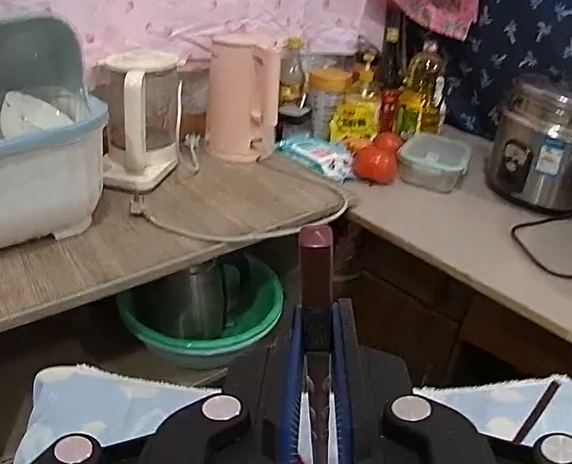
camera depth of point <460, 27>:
45 in.
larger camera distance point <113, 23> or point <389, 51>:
Point <389, 51>.
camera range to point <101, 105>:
26 in.
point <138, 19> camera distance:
33 in.
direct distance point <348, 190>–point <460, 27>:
25 in.
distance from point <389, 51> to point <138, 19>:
25 in.
